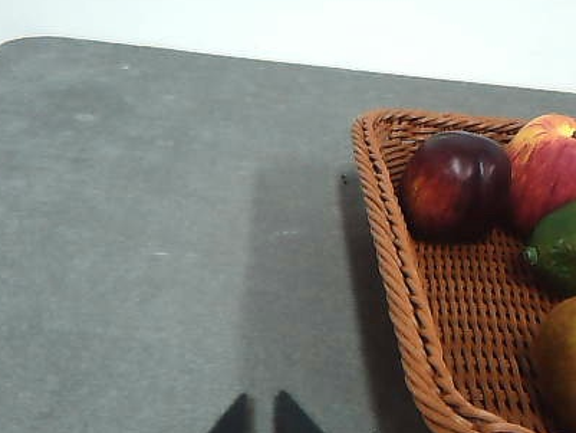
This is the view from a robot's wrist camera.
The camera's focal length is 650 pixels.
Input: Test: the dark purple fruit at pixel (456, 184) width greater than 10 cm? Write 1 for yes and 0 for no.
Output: 0
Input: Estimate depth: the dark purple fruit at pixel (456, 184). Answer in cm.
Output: 36 cm
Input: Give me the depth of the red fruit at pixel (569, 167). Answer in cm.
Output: 36 cm
